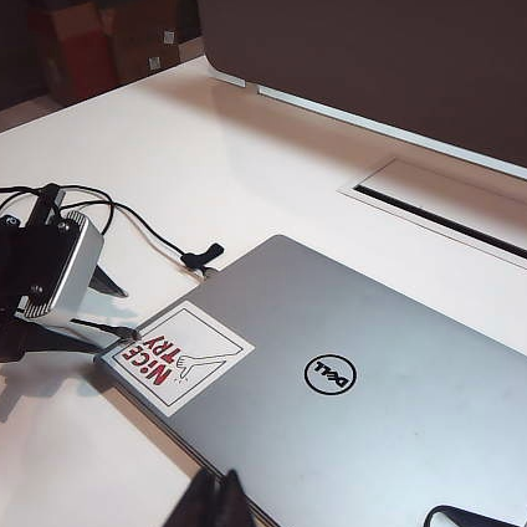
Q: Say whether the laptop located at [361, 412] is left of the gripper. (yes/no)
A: No.
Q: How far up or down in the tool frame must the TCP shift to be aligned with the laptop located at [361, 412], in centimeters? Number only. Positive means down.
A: 21.8
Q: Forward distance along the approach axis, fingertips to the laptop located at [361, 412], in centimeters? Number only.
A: 23.7
